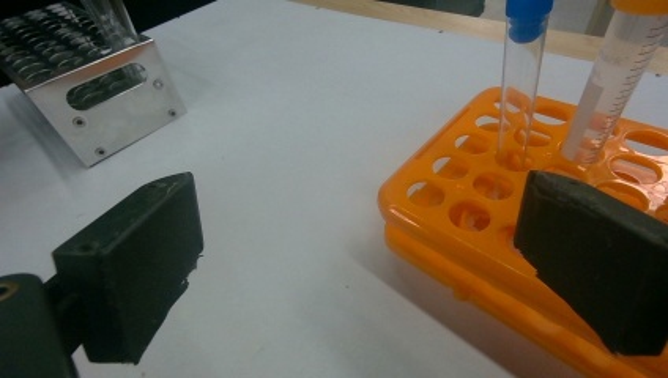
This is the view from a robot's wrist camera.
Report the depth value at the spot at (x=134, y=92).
The spot at (x=134, y=92) lies at roughly 29.5 cm from the camera.
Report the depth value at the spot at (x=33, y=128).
The spot at (x=33, y=128) lies at roughly 35.4 cm from the camera.
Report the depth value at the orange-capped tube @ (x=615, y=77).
The orange-capped tube @ (x=615, y=77) lies at roughly 13.0 cm from the camera.
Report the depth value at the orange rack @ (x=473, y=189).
The orange rack @ (x=473, y=189) lies at roughly 16.0 cm from the camera.
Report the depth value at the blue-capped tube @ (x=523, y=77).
The blue-capped tube @ (x=523, y=77) lies at roughly 14.2 cm from the camera.
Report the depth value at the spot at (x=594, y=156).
The spot at (x=594, y=156) lies at roughly 15.8 cm from the camera.
